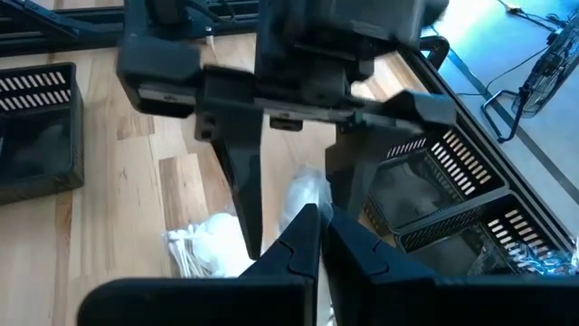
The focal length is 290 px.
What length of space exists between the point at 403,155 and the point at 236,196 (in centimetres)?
29.7

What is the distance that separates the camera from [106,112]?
0.369 meters

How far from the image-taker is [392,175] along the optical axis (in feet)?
1.200

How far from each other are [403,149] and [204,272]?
0.891 feet

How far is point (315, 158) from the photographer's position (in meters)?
0.369

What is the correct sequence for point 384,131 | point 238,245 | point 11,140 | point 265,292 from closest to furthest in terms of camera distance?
point 265,292 → point 384,131 → point 238,245 → point 11,140

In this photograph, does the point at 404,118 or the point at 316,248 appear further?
the point at 404,118

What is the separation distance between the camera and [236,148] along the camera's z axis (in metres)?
0.136

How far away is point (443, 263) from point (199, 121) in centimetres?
29.5

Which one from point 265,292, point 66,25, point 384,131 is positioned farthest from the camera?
point 66,25

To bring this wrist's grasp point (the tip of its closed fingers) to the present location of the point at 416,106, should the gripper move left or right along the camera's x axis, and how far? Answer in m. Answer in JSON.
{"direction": "right", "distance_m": 0.055}

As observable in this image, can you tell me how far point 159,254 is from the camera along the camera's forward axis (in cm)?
28.5

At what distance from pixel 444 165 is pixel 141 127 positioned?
1.264 ft

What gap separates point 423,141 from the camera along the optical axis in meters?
0.379

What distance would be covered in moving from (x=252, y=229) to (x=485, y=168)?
0.309 m

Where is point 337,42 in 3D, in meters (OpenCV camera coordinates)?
(0.018, -0.052, 0.126)

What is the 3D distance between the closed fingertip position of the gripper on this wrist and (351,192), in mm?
48

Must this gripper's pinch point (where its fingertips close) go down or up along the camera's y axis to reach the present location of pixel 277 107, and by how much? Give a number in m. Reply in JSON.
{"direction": "up", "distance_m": 0.047}

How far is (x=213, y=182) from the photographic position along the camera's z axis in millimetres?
334

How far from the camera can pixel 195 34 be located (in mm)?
445

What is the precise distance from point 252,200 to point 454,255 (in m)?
0.278

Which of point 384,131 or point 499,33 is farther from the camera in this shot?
point 499,33

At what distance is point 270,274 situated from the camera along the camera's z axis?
2.28 inches

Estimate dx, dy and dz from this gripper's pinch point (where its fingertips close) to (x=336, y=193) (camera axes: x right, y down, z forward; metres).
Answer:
(0.013, -0.002, 0.057)

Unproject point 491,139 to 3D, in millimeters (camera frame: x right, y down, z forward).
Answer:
(266, -33, 395)

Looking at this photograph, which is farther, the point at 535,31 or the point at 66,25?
the point at 535,31

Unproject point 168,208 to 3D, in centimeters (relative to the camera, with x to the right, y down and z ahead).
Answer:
(-13.4, 4.8, 31.1)
